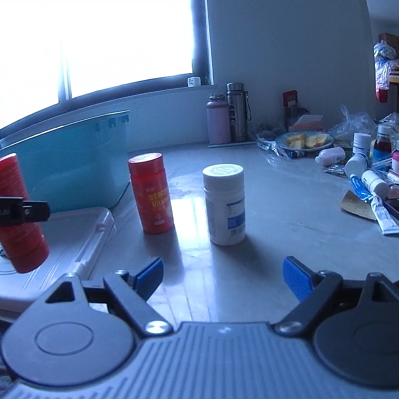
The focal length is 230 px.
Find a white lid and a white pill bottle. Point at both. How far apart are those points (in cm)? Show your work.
White lid: pixel (58, 245), depth ≈ 27.2 cm
White pill bottle: pixel (224, 203), depth ≈ 25.8 cm
Gap across the image ≈ 25.8 cm
Depth gap = 27.2 - 25.8 = 1.4 cm
Total distance = sqrt(gap across the image^2 + depth gap^2) = sqrt(25.8^2 + 1.4^2) = 25.8 cm
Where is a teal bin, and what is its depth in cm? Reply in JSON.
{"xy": [73, 160], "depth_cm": 33.0}
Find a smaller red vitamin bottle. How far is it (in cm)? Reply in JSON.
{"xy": [152, 193], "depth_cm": 29.2}
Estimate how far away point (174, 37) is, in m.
0.853
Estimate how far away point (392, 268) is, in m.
0.216
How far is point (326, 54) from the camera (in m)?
0.810
